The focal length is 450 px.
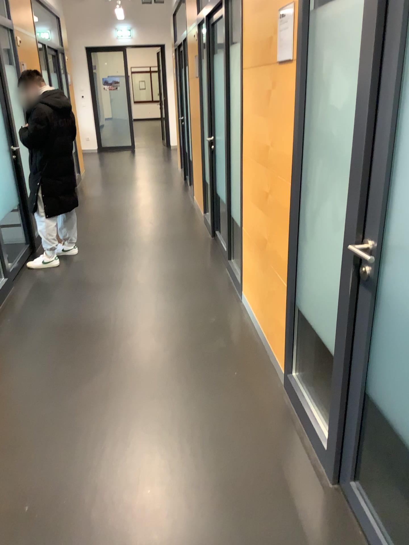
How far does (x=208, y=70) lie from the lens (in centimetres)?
425

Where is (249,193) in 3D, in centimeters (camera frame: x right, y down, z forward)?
(28, -45, 281)

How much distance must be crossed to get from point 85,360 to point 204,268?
1.56m

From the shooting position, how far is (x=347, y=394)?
1617mm

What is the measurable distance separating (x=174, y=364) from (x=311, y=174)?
1.34 m

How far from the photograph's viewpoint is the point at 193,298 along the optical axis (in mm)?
3410

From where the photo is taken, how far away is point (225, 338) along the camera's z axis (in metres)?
2.84

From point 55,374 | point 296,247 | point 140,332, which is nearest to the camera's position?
point 296,247

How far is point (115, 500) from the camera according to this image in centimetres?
175

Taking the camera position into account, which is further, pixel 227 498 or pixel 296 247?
pixel 296 247

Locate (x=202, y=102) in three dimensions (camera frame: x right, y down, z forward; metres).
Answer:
(-0.01, -1.66, 4.58)

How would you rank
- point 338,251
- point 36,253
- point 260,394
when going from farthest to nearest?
point 36,253, point 260,394, point 338,251

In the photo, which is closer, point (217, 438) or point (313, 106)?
point (313, 106)

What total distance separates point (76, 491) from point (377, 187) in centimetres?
159

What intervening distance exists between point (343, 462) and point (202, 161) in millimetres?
3657

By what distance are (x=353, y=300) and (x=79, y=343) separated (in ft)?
6.30

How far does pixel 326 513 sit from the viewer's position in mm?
1666

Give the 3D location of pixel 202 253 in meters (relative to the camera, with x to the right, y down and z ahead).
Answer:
(-0.01, -0.13, 4.30)

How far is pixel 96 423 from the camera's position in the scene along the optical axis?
216cm

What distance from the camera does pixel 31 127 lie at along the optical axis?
385 centimetres

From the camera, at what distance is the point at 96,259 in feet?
13.9

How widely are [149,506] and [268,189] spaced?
5.16ft

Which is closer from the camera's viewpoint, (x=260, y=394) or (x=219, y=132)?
(x=260, y=394)
